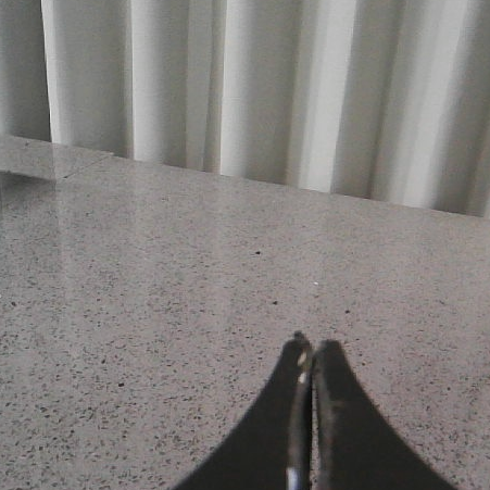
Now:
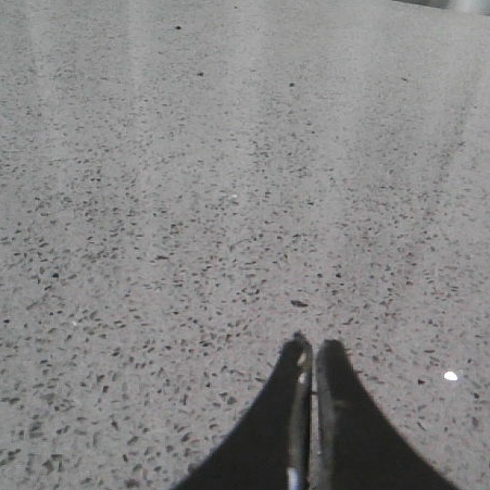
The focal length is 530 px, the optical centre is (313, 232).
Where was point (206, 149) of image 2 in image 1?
hidden
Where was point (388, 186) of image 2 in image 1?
[424, 424]
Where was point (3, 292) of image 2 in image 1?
out of view
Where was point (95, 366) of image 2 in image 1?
out of view
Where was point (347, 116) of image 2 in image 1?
[391, 346]
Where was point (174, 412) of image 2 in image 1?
out of view
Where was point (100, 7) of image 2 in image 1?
[198, 234]
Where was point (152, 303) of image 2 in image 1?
out of view
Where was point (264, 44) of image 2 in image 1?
[325, 266]
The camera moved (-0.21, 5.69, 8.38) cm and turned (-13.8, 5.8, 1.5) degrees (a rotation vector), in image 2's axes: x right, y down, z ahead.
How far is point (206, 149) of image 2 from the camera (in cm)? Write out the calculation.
Match in image 1: hidden, so can't triangulate
Estimated depth ≈ 27.2 cm
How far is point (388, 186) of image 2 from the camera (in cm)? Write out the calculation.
Match in image 1: (424, 424)
Lens distortion: small
With the camera's turn undone = (424, 424) rotated by (13.8, -5.8, -1.5) degrees = (367, 285)
Parallax in y = 285 − 186 = 99 px
Pixels from centre = 285 − 232 = 53 px
Depth = (focal length × move down − pixels from centre × move ahead) ÷ parallax = (530 × 5.69 − 53 × 8.38) ÷ 99 = (3015.7 − 444.14) ÷ 99 = 2571.56 ÷ 99 = 26.0 cm
